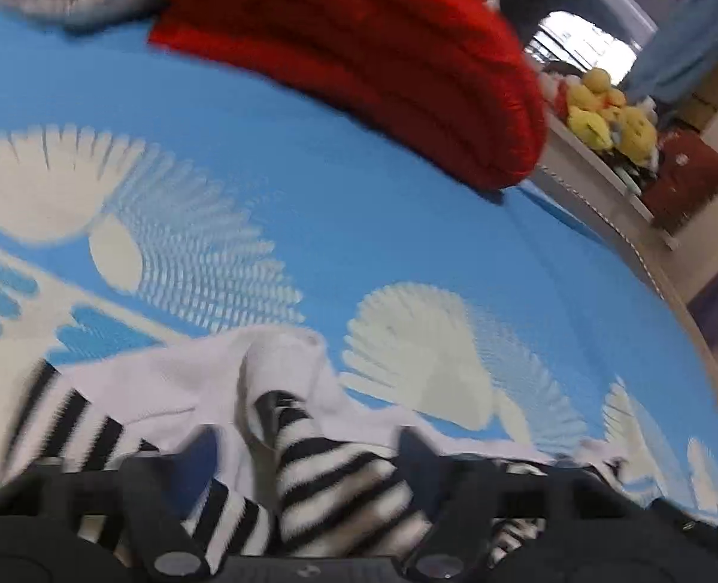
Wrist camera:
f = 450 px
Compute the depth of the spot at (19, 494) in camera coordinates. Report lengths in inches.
approx. 2.6in
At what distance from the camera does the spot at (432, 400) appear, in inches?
approx. 11.4in
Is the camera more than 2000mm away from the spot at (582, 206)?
nope
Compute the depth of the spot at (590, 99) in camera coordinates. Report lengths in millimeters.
approx. 1141mm
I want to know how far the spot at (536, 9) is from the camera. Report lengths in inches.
approx. 25.0in
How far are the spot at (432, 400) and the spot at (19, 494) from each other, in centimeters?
approx. 25.7cm
